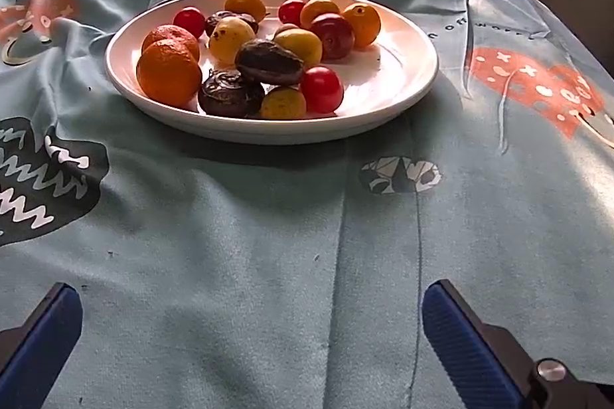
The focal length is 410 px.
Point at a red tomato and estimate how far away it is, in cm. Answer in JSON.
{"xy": [320, 87], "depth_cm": 25.1}
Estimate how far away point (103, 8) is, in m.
0.42
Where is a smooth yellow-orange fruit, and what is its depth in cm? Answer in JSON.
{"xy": [166, 70], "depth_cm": 24.5}
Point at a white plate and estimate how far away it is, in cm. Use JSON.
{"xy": [383, 78], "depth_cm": 29.9}
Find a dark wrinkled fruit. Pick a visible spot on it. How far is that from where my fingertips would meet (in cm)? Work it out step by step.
Where the fingertips would meet: pixel (258, 282), depth ≈ 12.9 cm
Dark wrinkled fruit: pixel (228, 93), depth ≈ 24.9 cm
Ahead = object depth - fingertip depth = 24.9 - 12.9 = 12.0 cm
Right of the fingertips ≈ -1.7 cm
Down from the fingertips ≈ -8.3 cm
Straight-line distance = √(ahead² + right² + down²) = √(12.0² + (-1.7)² + (-8.3)²) = 14.7 cm
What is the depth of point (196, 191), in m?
0.20
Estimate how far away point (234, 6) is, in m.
0.37
